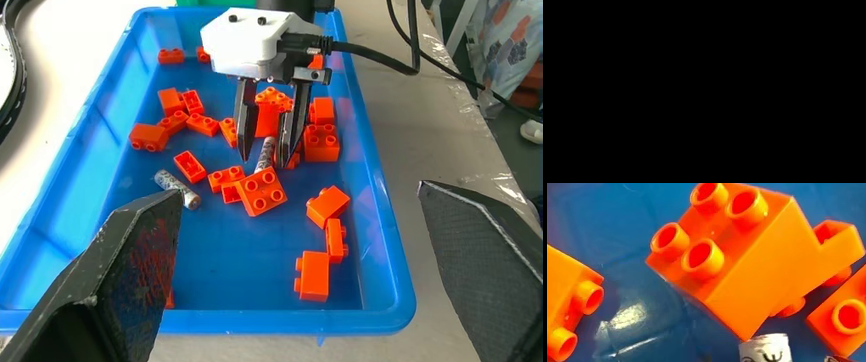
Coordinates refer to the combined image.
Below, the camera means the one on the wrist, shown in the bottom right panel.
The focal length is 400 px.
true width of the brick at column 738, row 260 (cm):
4
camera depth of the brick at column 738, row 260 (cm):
9
